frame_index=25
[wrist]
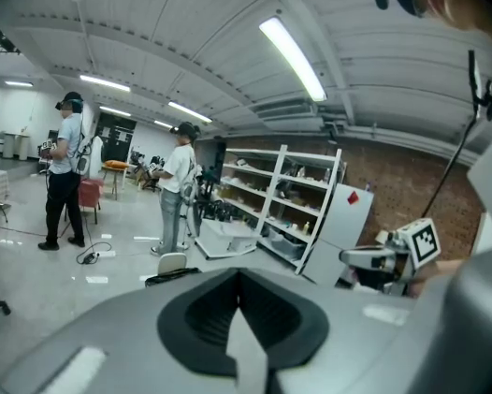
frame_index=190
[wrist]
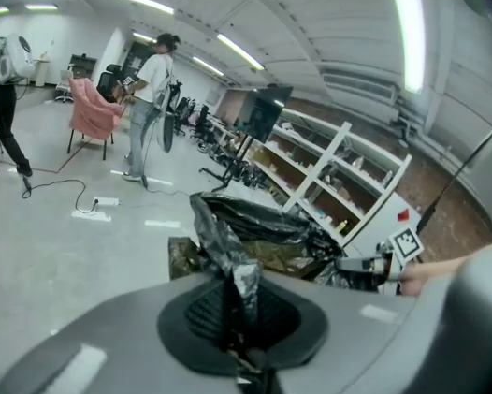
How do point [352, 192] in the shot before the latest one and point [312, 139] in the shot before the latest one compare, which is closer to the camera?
point [352, 192] in the shot before the latest one

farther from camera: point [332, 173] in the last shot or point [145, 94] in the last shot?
point [332, 173] in the last shot

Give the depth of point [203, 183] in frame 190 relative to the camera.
2.24 m

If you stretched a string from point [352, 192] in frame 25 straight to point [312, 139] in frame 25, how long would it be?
1.67 m

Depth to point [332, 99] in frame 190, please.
2.38 m

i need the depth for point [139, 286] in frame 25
0.95 m

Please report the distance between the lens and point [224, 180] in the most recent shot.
2.57 m

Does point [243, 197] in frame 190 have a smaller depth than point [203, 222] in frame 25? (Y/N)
Y

